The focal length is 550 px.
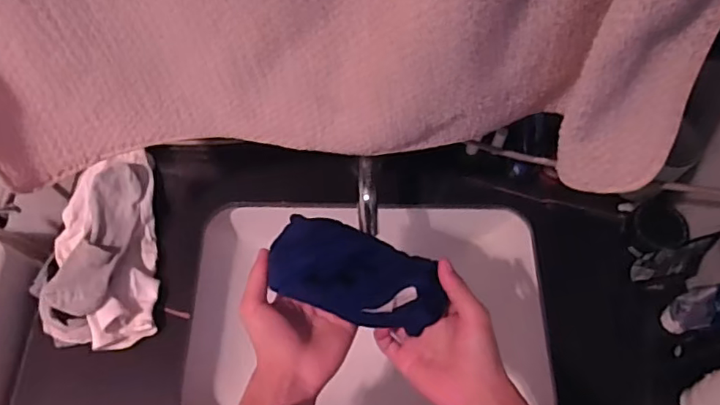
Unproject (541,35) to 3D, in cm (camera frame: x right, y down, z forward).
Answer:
(12.3, -11.3, 37.2)

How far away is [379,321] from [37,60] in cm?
34.7

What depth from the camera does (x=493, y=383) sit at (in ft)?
1.480

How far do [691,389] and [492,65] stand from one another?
45.7 centimetres

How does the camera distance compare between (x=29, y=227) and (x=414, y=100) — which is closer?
(x=414, y=100)

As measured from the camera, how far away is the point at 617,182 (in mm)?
423

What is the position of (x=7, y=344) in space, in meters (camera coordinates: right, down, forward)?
(-0.404, 0.163, 0.633)

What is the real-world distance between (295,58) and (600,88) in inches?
8.45

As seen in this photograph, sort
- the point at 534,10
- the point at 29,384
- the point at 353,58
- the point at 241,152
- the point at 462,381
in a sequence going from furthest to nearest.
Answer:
the point at 241,152
the point at 29,384
the point at 462,381
the point at 353,58
the point at 534,10

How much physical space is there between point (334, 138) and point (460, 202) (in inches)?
13.11

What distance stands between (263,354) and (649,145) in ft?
1.111

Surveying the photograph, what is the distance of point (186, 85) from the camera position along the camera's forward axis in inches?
18.24

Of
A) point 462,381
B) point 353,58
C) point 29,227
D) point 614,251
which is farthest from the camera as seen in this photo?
point 29,227

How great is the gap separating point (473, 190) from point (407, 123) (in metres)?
0.343

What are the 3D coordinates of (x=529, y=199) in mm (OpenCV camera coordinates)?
(228, -3, 742)

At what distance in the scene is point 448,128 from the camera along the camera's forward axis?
0.464 metres

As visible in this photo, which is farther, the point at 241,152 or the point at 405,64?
the point at 241,152

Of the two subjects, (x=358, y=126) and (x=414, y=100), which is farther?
(x=358, y=126)

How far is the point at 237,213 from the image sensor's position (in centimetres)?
77.7

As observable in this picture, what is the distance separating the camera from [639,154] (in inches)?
15.97

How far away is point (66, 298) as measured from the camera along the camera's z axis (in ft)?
1.948

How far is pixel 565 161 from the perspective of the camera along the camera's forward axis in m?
0.434

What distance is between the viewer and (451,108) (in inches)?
16.80
